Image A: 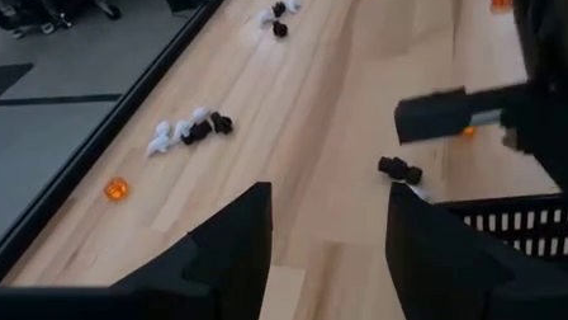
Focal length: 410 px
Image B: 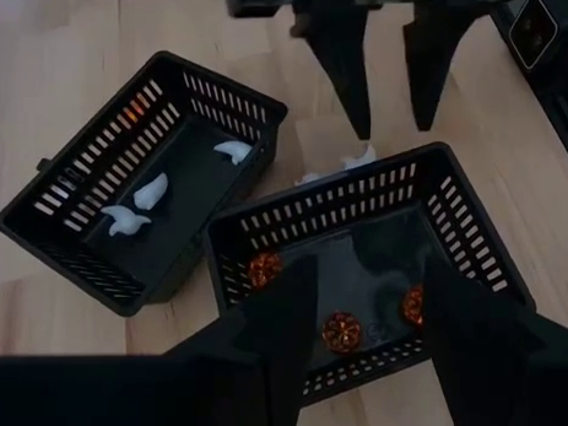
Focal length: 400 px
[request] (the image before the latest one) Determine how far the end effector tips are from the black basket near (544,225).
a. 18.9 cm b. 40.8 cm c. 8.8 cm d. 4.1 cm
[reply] a. 18.9 cm
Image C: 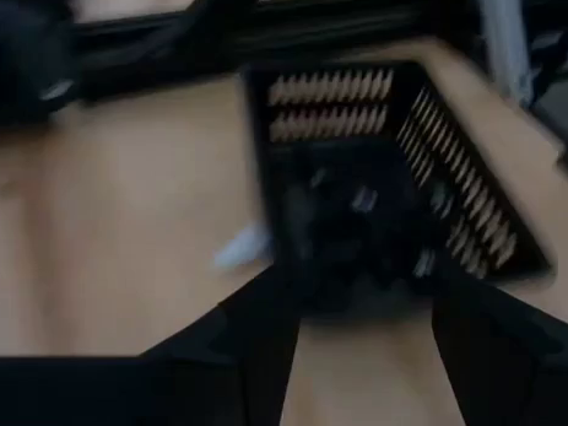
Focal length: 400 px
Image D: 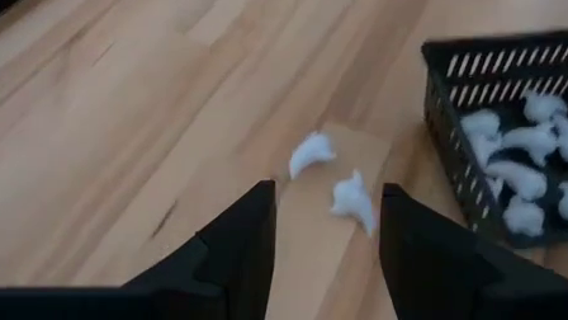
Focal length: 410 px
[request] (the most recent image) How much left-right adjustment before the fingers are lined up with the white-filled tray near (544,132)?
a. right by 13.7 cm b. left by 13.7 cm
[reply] a. right by 13.7 cm
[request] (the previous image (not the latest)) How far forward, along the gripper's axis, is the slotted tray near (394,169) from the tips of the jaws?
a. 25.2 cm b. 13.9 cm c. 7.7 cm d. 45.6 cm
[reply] b. 13.9 cm
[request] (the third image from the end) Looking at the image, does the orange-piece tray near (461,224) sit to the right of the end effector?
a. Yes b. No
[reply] a. Yes
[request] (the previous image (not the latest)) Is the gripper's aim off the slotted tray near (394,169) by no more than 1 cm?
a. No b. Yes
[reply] a. No
